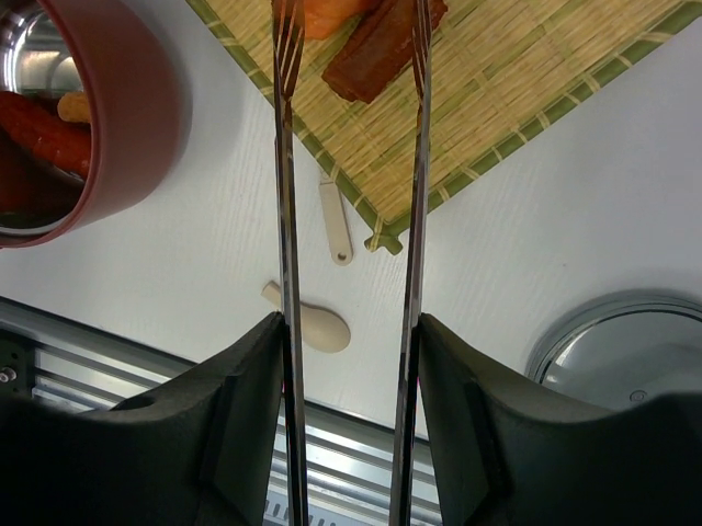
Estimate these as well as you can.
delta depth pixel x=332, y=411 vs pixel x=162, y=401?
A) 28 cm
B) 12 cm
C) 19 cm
A) 28 cm
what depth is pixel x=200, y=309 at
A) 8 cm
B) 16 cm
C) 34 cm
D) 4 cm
C) 34 cm
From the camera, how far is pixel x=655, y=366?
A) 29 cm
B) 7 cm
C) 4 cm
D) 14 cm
A) 29 cm
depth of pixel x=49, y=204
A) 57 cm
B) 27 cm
B) 27 cm
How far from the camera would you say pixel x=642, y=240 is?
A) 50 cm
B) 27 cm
B) 27 cm
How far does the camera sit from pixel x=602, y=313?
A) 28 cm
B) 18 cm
A) 28 cm
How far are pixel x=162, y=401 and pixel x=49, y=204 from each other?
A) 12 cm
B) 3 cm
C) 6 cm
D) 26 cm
D) 26 cm
